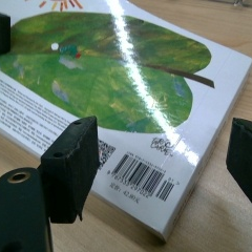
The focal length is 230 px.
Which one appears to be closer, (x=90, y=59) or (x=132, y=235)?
(x=132, y=235)

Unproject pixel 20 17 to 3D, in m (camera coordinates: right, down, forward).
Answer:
(-0.077, -0.080, 0.174)

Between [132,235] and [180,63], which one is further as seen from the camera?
[180,63]

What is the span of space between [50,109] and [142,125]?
0.190ft

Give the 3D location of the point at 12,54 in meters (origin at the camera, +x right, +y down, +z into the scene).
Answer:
(-0.078, -0.050, 0.164)

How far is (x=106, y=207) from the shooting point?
0.121m

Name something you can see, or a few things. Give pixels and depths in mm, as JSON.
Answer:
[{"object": "barcode", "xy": [146, 174], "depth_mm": 117}]

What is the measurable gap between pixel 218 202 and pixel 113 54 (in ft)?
0.378

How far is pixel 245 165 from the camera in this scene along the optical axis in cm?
7.7

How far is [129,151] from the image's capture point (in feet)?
0.411

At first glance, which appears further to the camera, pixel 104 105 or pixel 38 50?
pixel 38 50

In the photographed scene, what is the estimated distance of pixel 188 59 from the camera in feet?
0.502

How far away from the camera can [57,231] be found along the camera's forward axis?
119 mm

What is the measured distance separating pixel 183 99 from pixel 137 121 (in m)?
0.032

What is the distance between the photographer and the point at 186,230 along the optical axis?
0.106 m

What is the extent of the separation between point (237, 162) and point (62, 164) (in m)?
0.061

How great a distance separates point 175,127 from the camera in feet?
0.424

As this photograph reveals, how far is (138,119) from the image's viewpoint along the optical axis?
0.136 metres
